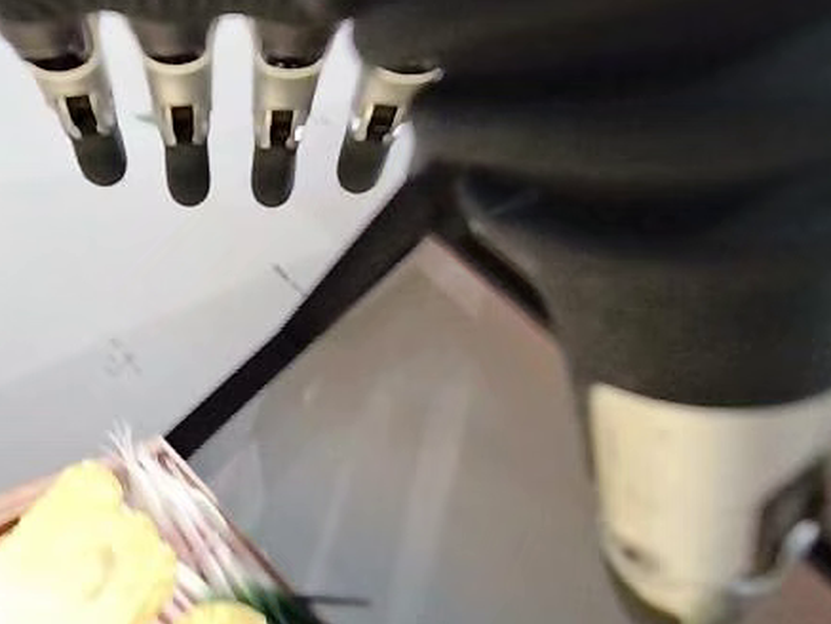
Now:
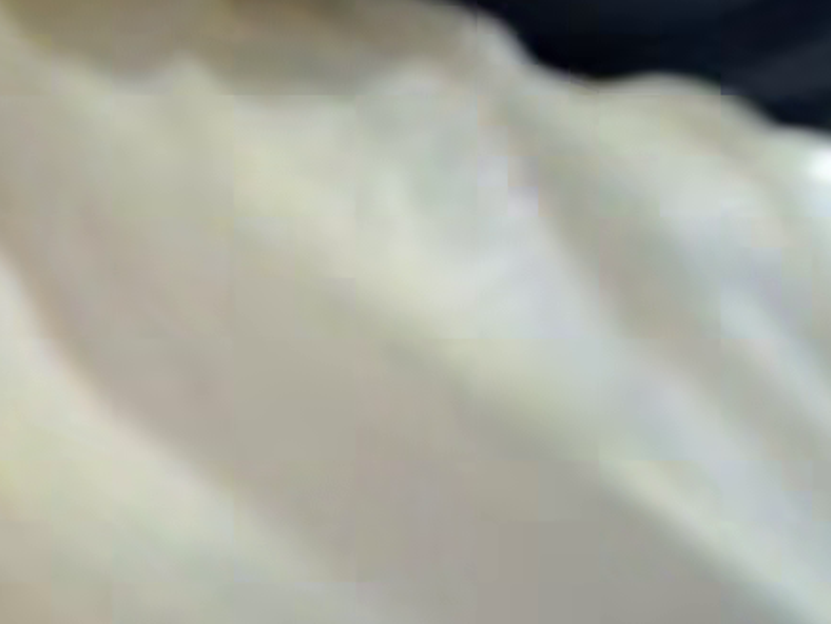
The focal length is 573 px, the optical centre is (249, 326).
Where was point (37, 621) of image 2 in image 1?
out of view
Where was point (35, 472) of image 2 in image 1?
out of view
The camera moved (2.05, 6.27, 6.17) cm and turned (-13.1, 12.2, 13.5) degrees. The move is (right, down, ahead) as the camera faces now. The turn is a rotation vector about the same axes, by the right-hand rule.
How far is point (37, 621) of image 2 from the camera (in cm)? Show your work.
Same point in image 1: out of view, so can't triangulate
Depth ≈ 10.1 cm
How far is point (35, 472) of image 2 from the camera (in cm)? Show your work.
Same point in image 1: out of view, so can't triangulate
Depth ≈ 11.4 cm
